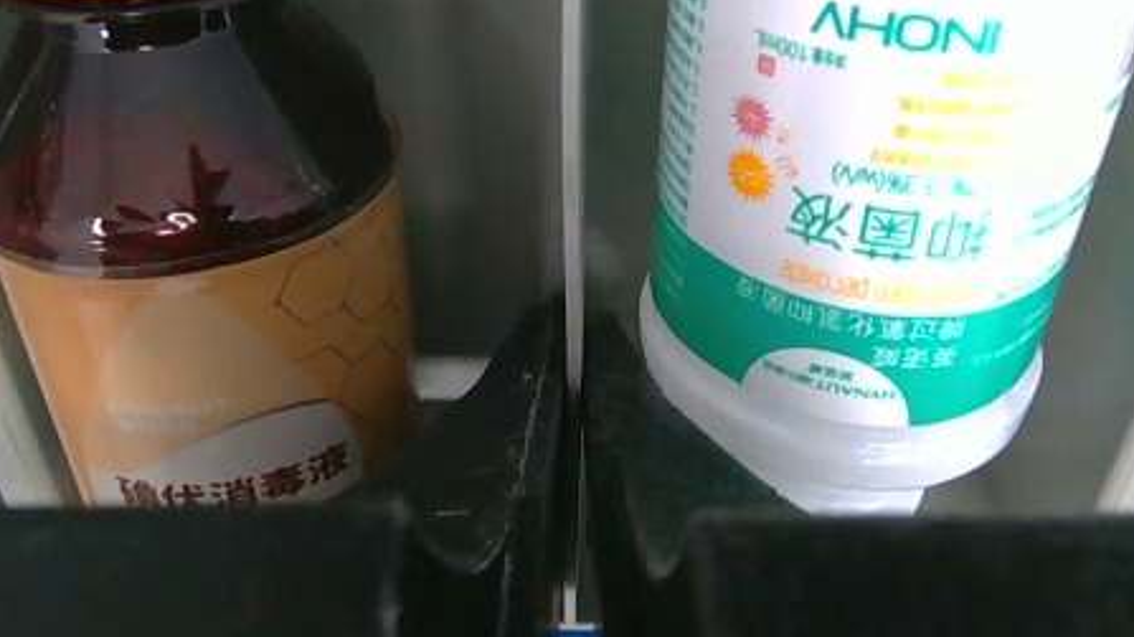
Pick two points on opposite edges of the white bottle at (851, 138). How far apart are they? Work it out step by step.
Physical size: about 5.5 cm
Edge pixels: (661, 127), (1104, 153)
Size in the image = sqrt((1104 - 661)^2 + (153 - 127)^2) = 444 px
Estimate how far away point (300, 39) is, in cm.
12.4
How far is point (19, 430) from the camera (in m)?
0.152
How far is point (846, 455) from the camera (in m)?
0.134
